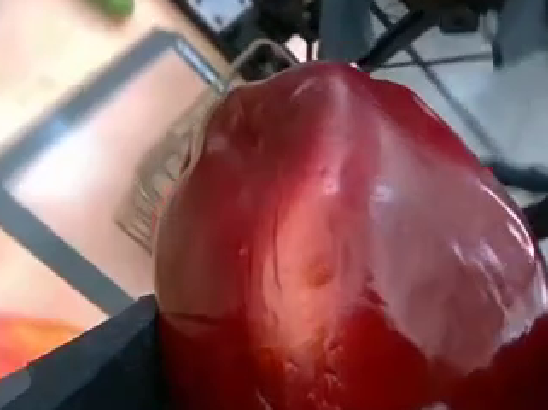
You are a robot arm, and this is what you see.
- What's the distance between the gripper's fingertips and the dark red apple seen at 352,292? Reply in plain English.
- The distance from the fingertips to the dark red apple seen at 352,292 is 1.4 inches.
